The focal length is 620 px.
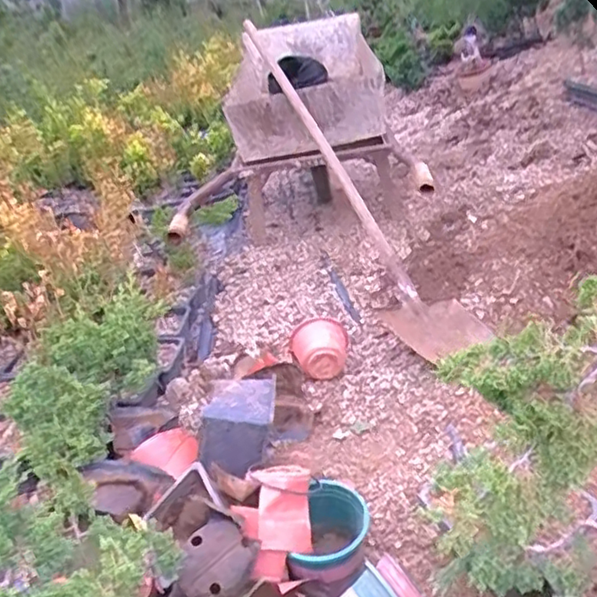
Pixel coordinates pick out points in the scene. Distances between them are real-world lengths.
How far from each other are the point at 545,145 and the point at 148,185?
1589 millimetres

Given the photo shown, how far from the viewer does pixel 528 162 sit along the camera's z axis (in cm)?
227.7

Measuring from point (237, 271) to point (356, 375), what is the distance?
2.501ft

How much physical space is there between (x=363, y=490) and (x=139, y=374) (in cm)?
46.4

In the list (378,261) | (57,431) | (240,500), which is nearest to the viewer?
(240,500)

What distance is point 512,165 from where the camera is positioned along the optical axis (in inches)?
91.85

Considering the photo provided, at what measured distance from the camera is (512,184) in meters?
2.164

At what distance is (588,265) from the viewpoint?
5.016 feet

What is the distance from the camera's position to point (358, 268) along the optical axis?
1998 millimetres

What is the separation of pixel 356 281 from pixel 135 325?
0.883m

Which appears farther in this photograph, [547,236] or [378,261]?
[378,261]

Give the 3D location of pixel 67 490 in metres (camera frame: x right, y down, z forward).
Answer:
(-0.267, 0.222, 0.714)

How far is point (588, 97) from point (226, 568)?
7.702 ft

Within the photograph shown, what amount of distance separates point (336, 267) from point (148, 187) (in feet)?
3.310

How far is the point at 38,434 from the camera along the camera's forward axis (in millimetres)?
1040

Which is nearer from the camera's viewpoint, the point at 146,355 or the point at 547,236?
the point at 146,355

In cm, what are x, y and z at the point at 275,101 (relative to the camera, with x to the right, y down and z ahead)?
(-8.2, -68.8, 216.3)

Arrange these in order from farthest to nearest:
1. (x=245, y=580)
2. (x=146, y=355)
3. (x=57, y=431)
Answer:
(x=146, y=355) → (x=57, y=431) → (x=245, y=580)

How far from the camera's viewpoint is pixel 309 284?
1947 mm

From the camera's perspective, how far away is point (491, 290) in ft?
5.227

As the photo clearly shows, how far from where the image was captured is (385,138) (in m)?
2.175

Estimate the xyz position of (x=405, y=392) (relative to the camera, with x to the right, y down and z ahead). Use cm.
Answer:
(23.3, 20.4, 133.9)
